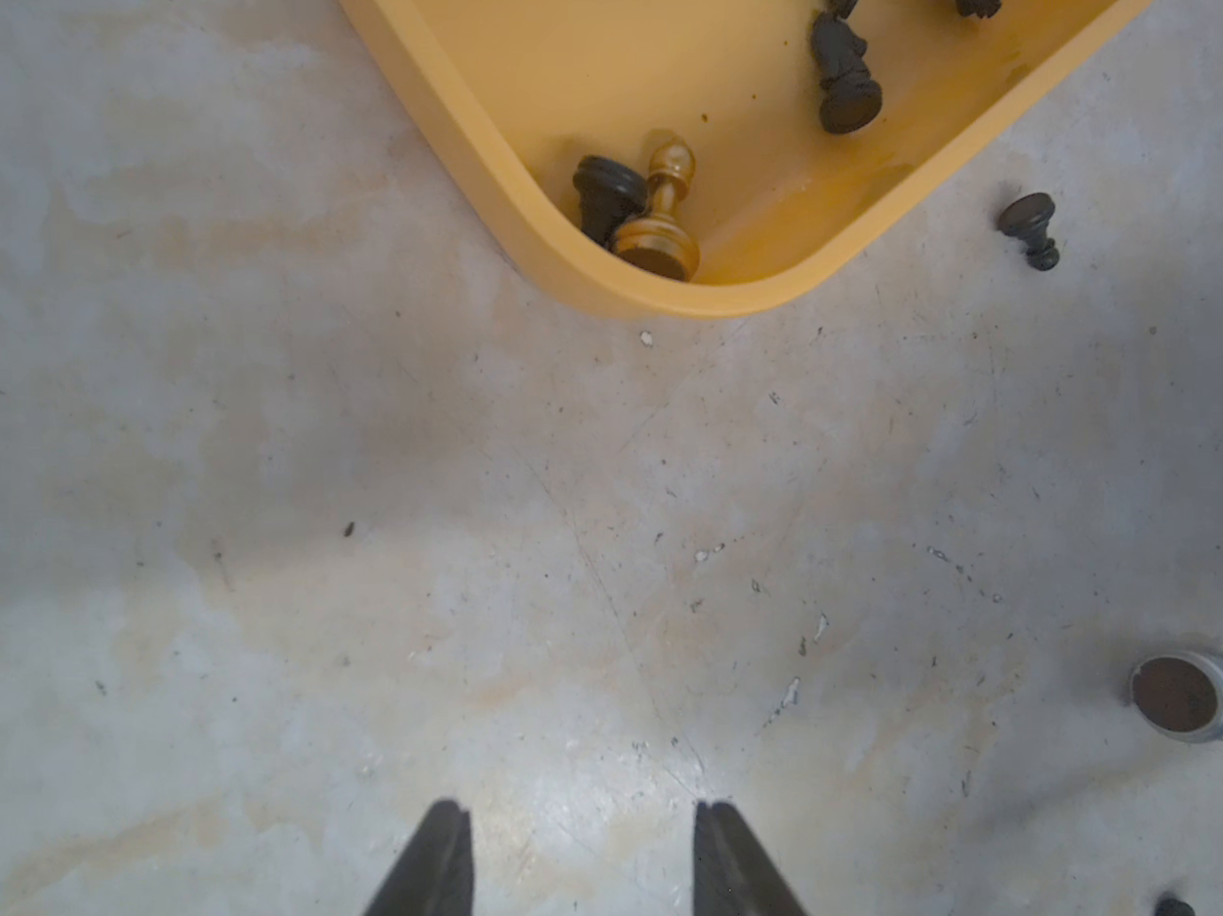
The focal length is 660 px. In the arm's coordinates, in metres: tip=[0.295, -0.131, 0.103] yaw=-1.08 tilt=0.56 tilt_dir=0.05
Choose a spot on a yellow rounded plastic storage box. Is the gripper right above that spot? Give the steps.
Yellow rounded plastic storage box: pixel (557, 39)
Where the gripper would land: (473, 647)
Error right in the picture ~ 0.022 m
Error up in the picture ~ 0.160 m
Picture right, in the arm's axes = (cos(yaw), sin(yaw)) = (cos(-1.08), sin(-1.08)) = (0.471, -0.882)
Picture up, in the arm's axes = (-sin(yaw), cos(yaw)) = (0.882, 0.471)
Move = error right * picture right + error up * picture up = 0.022 * (0.471, -0.882) + 0.160 * (0.882, 0.471) = (0.151, 0.056) m
Goal = tip + move = (0.295, -0.131) + (0.151, 0.056) = (0.446, -0.075) m
Distance to move = sqrt(0.151**2 + 0.056**2) = 0.161 m
Lined up (within 0.02 m)? 0.161 >= 0.02, so no
